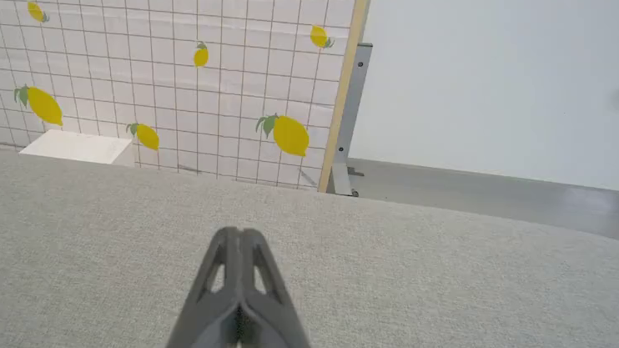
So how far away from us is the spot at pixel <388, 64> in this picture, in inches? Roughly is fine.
Approximately 41 in.
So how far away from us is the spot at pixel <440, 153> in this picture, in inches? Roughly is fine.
Approximately 46 in.
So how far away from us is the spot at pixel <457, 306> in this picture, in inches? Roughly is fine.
Approximately 12 in.
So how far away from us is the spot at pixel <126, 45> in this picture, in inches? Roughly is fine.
Approximately 33 in.
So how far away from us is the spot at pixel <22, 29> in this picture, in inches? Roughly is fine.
Approximately 32 in.
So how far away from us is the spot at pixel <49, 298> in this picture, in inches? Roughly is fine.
Approximately 10 in.
